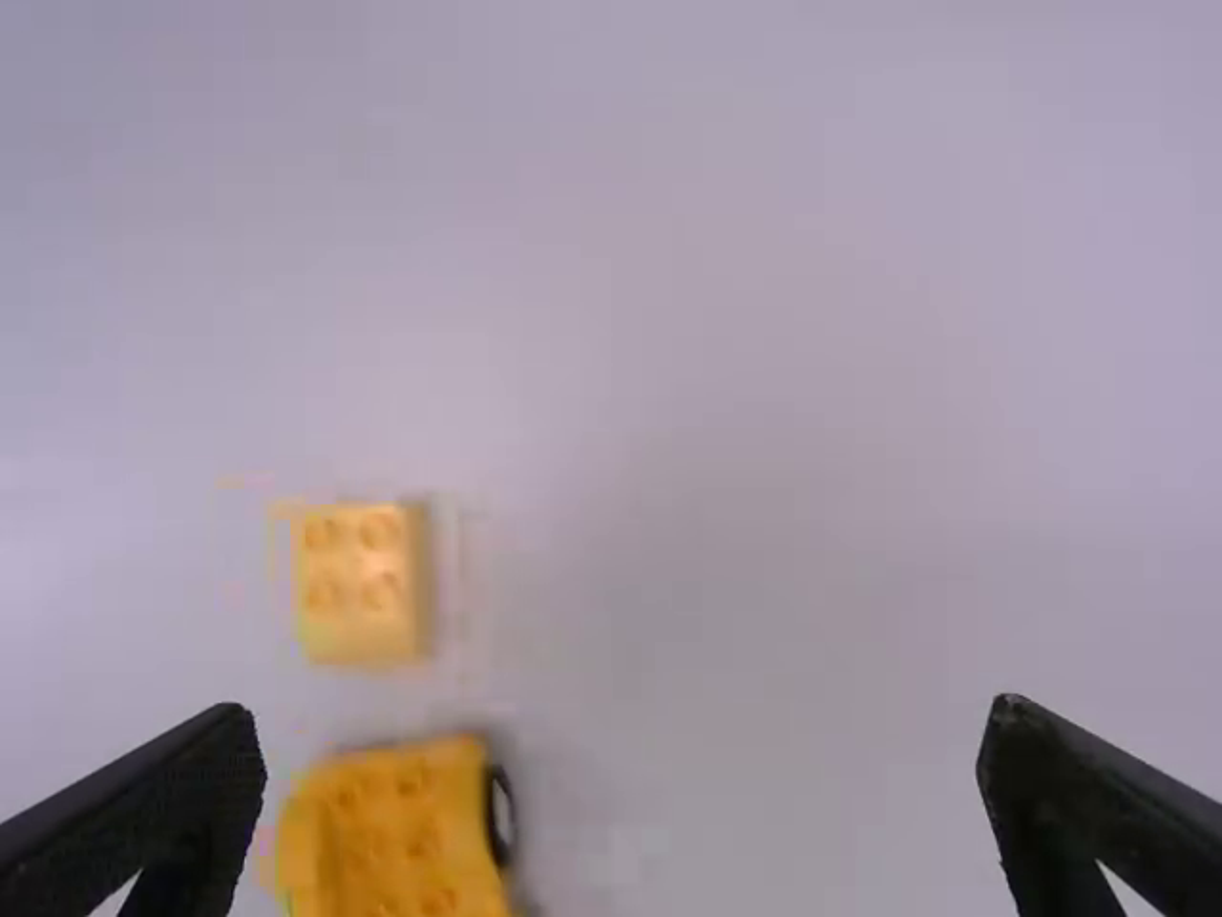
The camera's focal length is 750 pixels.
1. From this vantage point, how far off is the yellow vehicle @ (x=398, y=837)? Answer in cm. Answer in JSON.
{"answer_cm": 18.0}
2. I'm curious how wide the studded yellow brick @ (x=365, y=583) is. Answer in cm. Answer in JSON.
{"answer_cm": 3.6}
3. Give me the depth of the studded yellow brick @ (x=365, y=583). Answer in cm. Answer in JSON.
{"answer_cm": 18.3}
